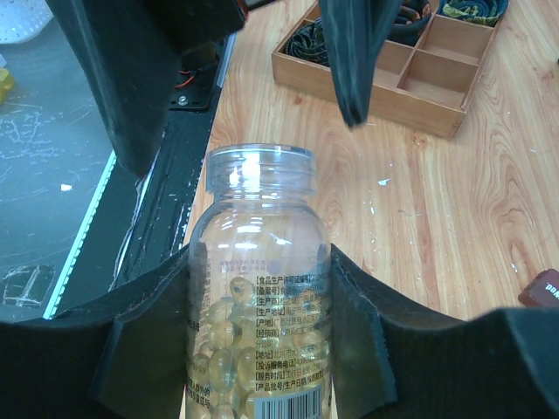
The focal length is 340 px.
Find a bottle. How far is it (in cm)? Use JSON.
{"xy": [258, 331], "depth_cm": 9.5}
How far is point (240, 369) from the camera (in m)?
0.09
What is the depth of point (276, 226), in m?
0.10
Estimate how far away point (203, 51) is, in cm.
48.8
